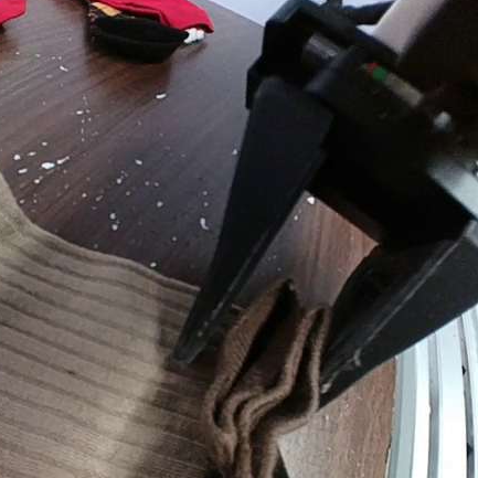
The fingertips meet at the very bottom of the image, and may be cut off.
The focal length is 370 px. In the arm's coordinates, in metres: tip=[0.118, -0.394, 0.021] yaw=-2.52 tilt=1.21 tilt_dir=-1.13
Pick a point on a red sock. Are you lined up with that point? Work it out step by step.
Red sock: pixel (173, 11)
Spot straight below the gripper: (245, 457)
Error right in the picture ≈ -0.081 m
Error up in the picture ≈ 0.332 m
Picture right, in the arm's axes = (cos(yaw), sin(yaw)) = (cos(-2.52), sin(-2.52)) = (-0.813, -0.582)
Picture up, in the arm's axes = (-sin(yaw), cos(yaw)) = (0.582, -0.813)
Move = error right * picture right + error up * picture up = -0.081 * (-0.813, -0.582) + 0.332 * (0.582, -0.813) = (0.259, -0.223) m
Target = tip + move = (0.118, -0.394) + (0.259, -0.223) = (0.377, -0.617) m
Distance to move = sqrt(0.259^2 + (-0.223)^2) = 0.342 m
Lined up (within 0.02 m)? 0.342 >= 0.02, so no
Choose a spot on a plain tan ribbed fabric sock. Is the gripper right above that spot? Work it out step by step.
Plain tan ribbed fabric sock: pixel (27, 342)
Spot straight below the gripper: (245, 457)
Error right in the picture ≈ -0.066 m
Error up in the picture ≈ 0.024 m
Picture right, in the arm's axes = (cos(yaw), sin(yaw)) = (cos(-2.52), sin(-2.52)) = (-0.813, -0.582)
Picture up, in the arm's axes = (-sin(yaw), cos(yaw)) = (0.582, -0.813)
Move = error right * picture right + error up * picture up = -0.066 * (-0.813, -0.582) + 0.024 * (0.582, -0.813) = (0.068, 0.019) m
Target = tip + move = (0.118, -0.394) + (0.068, 0.019) = (0.186, -0.375) m
Distance to move = sqrt(0.068^2 + 0.019^2) = 0.071 m
Lined up (within 0.02 m)? 0.071 >= 0.02, so no
